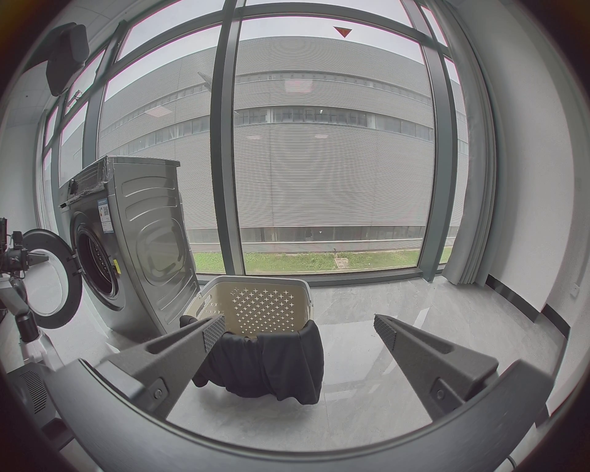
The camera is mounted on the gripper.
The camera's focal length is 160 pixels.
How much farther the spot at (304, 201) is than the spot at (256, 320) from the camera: 32.8 cm.
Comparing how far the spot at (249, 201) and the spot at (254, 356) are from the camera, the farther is the spot at (249, 201).
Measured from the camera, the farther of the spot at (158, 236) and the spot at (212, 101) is the spot at (212, 101).
